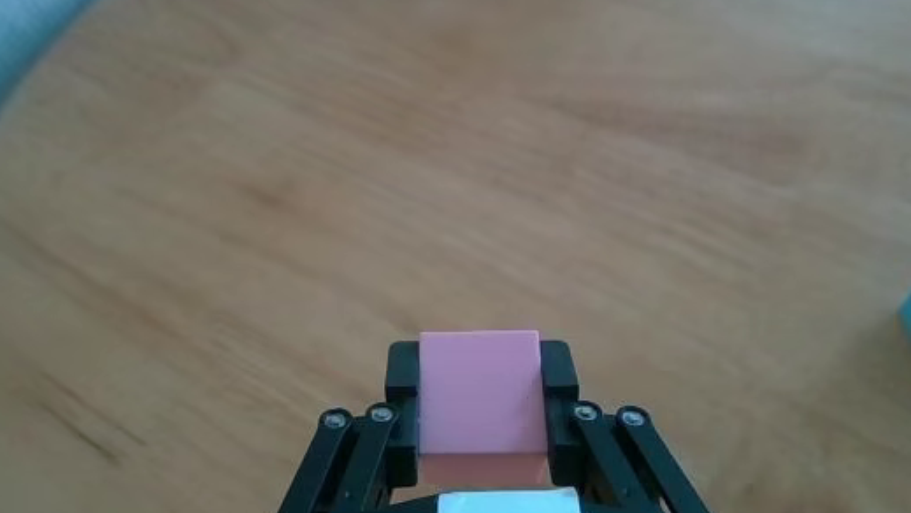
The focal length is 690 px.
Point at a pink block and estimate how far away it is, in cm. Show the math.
Position in the image: (481, 376)
Endpoints: (483, 332), (483, 454)
Size in pixels = 454 − 332 = 122 px
Physical size ≈ 2.9 cm
Distance from the camera = focal length × physical size / size in pixels = 690 × 2.9 / 122 = 16.4 cm
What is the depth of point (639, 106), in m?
0.28
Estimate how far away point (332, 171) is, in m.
0.28
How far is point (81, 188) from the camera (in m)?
0.29
